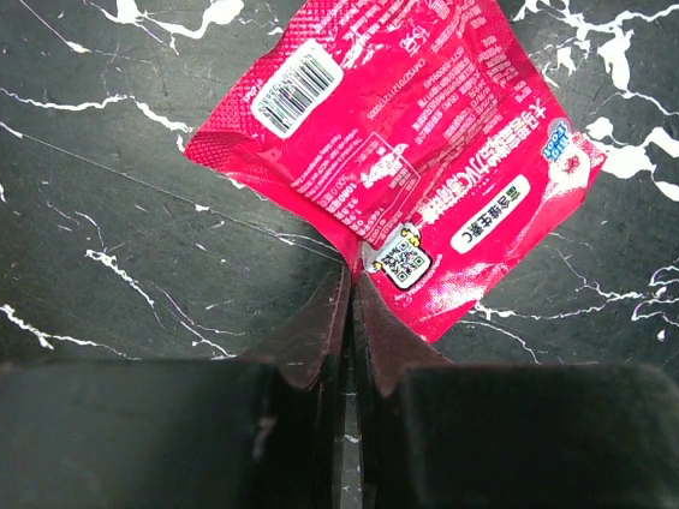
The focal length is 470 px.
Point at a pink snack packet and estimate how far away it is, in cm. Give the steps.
Position in the image: (398, 121)
Endpoints: (327, 238), (508, 27)
Size in pixels = sqrt((508 - 327)^2 + (238 - 27)^2) = 278 px
Actual size ≈ 7.4 cm
Depth = focal length * actual size / size in pixels = 470 * 7.4 / 278 = 12.5 cm
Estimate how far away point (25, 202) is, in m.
0.149
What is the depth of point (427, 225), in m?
0.147
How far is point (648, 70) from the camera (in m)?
0.153
